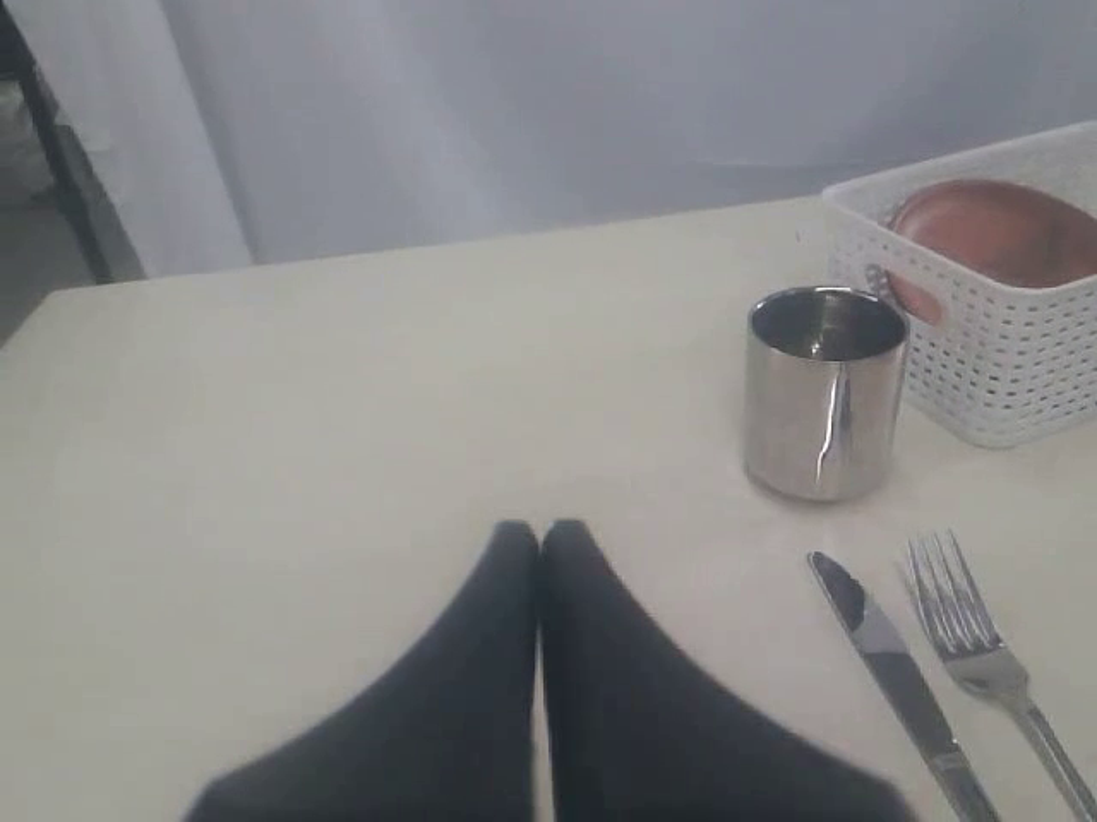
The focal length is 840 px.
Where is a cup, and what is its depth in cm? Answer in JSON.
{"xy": [825, 343], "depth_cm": 38.4}
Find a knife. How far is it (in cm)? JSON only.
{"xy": [866, 624], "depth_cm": 31.6}
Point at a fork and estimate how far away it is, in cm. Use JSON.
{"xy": [953, 615], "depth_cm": 31.6}
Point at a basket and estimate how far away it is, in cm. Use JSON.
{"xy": [1003, 372], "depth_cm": 37.0}
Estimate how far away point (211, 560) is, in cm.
37.9
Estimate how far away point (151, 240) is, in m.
0.815
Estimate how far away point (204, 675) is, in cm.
32.6
